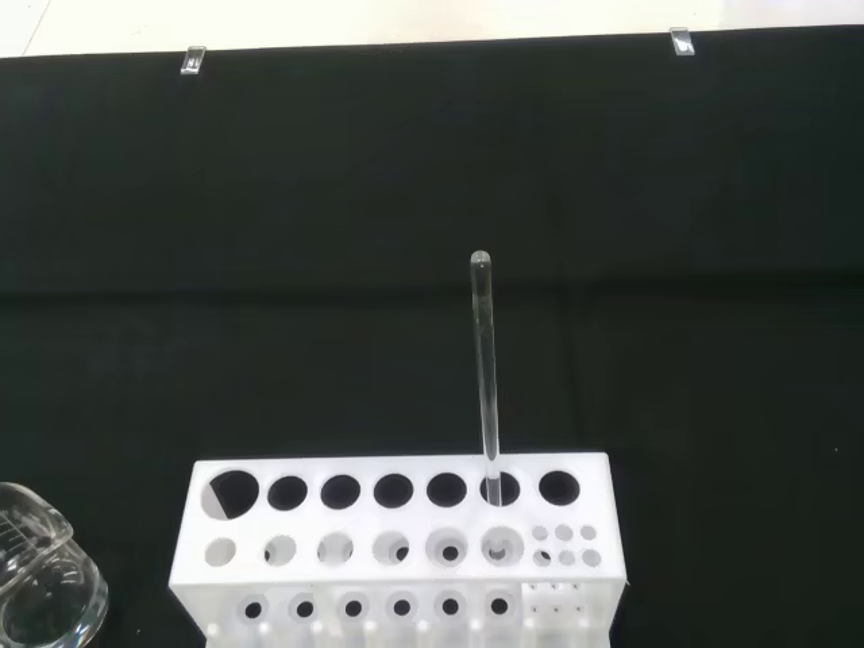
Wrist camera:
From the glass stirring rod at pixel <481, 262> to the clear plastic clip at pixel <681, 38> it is 63 cm.
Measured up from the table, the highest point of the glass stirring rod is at 25 cm.
